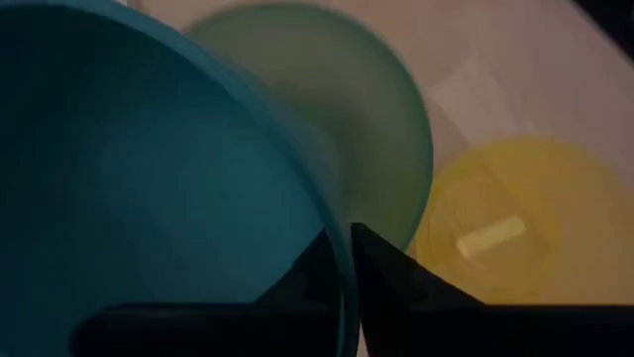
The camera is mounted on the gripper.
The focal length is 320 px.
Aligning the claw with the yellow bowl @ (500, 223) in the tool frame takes 11 centimetres right and 5 centimetres down.
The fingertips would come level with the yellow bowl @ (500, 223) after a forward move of 10 centimetres.
